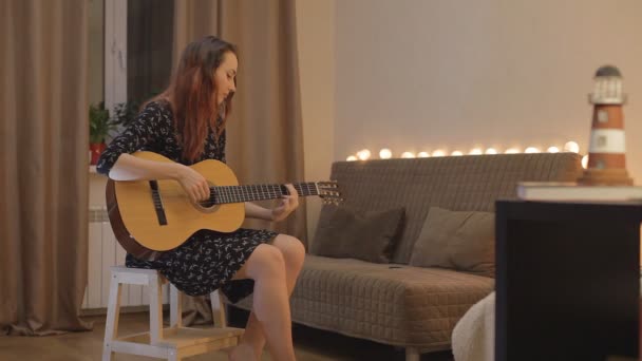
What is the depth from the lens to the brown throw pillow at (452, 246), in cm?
315.2
